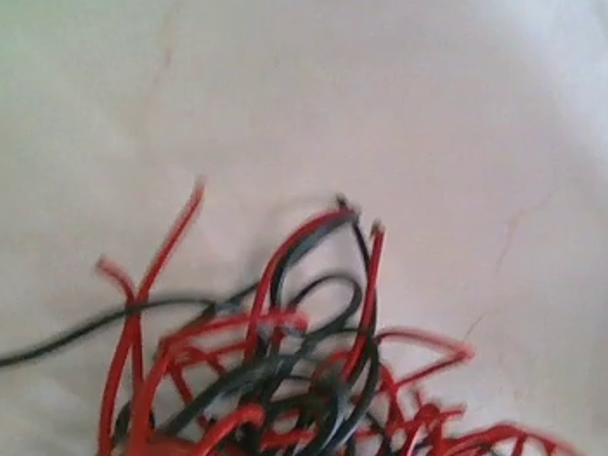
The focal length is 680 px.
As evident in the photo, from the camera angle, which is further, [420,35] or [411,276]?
[420,35]

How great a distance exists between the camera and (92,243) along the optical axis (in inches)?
8.16

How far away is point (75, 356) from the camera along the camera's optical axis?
19.6cm

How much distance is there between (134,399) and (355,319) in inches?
3.33

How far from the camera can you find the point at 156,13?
239 millimetres

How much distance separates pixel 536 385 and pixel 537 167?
0.334ft

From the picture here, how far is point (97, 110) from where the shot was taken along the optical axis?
0.719 feet

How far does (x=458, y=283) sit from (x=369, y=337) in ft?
0.178

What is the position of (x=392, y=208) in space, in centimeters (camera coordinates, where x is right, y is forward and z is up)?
(3.5, 26.8, 0.7)

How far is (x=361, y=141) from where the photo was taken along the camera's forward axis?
0.269m

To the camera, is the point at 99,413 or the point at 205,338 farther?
the point at 205,338

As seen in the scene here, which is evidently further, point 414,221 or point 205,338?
point 414,221

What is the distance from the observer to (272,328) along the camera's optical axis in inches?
8.84

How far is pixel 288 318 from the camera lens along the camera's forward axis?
231 mm

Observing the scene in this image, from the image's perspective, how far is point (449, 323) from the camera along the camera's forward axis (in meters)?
0.267

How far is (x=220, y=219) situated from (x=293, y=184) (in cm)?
3.3

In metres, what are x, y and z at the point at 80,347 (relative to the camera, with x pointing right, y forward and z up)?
(-0.065, 0.197, -0.035)

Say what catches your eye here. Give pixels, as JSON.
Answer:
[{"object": "cables", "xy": [316, 406]}]
